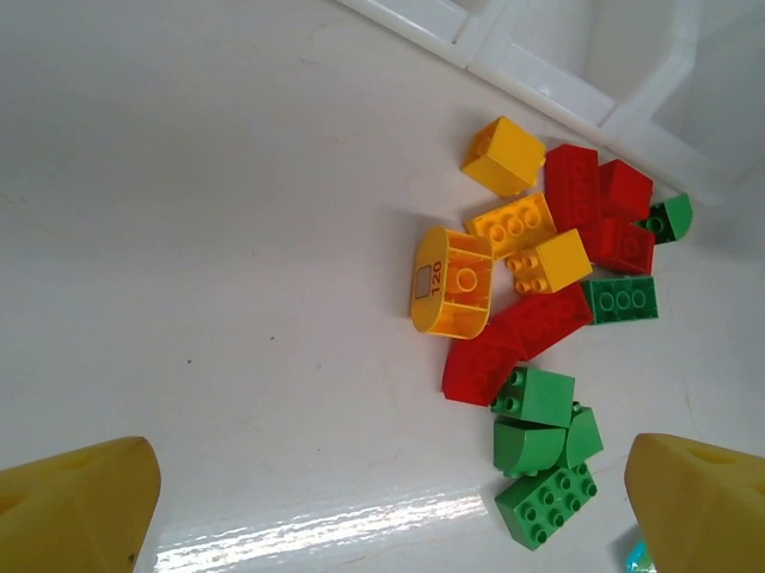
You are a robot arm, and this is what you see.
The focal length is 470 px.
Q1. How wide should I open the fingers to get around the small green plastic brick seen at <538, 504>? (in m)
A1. Somewhere near 0.03 m.

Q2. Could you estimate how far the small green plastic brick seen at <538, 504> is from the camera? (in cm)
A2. The camera is 29 cm from the small green plastic brick seen at <538, 504>.

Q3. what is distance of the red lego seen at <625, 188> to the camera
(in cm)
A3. 33 cm or so.

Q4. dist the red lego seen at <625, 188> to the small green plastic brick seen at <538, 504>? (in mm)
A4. My estimate is 224 mm.

